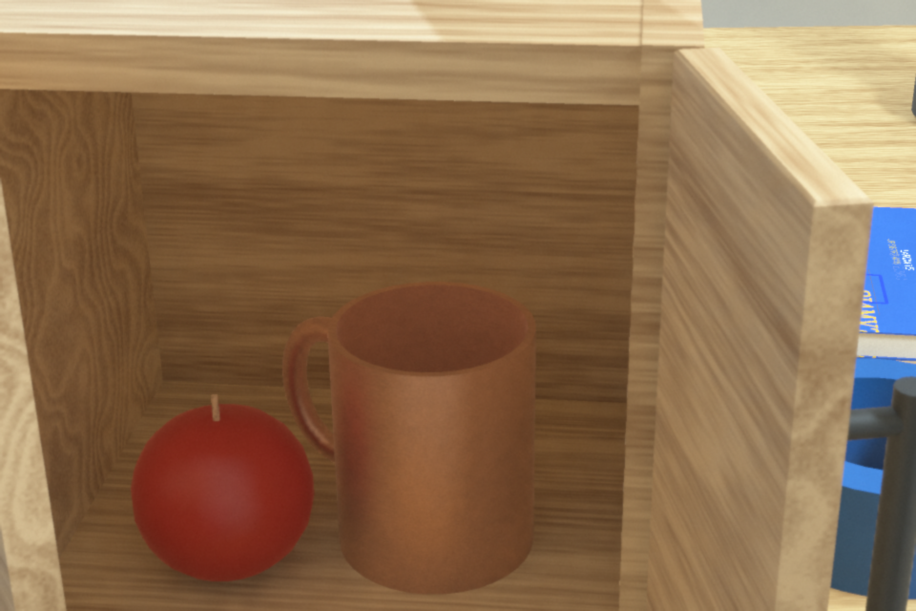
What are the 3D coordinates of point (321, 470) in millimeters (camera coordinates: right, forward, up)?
(-59, 670, -71)

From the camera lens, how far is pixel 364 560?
597 millimetres

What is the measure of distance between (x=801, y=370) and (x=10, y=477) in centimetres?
21.1

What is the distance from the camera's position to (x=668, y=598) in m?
0.51

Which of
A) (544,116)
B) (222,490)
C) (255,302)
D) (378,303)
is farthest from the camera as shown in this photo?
(255,302)

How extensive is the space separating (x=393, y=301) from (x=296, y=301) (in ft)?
0.36

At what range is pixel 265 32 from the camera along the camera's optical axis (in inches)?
18.45

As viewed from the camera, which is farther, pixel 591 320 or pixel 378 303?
pixel 591 320

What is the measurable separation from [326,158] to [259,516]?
7.12 inches

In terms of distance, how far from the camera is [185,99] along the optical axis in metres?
0.68

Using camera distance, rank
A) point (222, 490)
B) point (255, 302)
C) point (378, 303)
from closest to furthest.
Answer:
point (222, 490) → point (378, 303) → point (255, 302)

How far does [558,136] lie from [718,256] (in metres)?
0.25

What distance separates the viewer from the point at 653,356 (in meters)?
0.49

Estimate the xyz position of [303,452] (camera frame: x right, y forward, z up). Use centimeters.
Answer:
(-5.9, 59.8, -5.6)

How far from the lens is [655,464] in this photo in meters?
0.51

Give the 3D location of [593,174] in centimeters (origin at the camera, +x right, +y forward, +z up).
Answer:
(5.8, 67.1, 5.6)

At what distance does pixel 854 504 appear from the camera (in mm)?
600

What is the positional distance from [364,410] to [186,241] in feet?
0.59

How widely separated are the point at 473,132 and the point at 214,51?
21.6cm

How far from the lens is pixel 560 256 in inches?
27.16

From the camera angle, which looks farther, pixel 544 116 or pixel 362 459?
pixel 544 116

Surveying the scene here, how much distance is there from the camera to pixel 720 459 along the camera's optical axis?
43.3 centimetres
